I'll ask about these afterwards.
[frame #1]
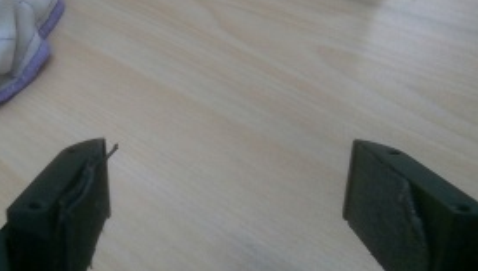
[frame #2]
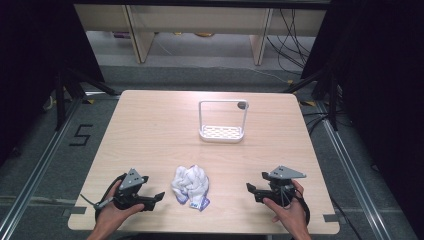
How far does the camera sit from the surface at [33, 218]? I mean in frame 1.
60 mm.
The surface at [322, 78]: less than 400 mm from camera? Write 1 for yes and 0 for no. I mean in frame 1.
1
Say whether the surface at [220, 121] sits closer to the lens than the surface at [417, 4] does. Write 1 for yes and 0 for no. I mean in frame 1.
1
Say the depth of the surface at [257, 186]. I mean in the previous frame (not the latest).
158 mm.
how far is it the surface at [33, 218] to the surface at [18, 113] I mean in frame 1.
149 mm.
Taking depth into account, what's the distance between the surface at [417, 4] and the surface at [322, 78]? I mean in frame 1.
83 mm.
